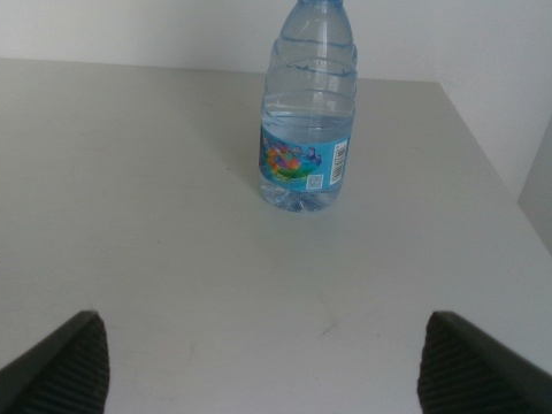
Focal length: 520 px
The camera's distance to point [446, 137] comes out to 20.2 in.
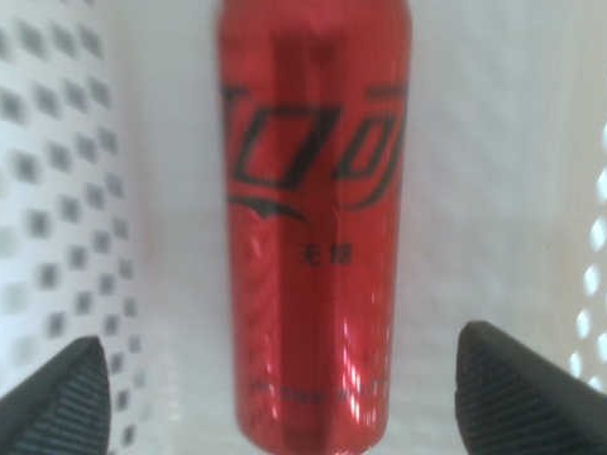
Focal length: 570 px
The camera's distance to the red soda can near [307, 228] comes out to 7.3 in.
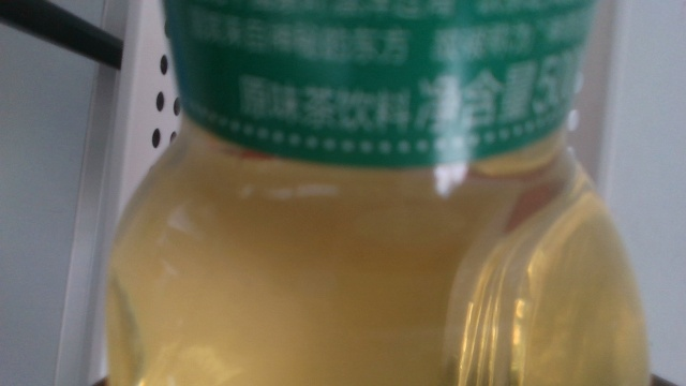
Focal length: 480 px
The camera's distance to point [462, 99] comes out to 13.0 in.
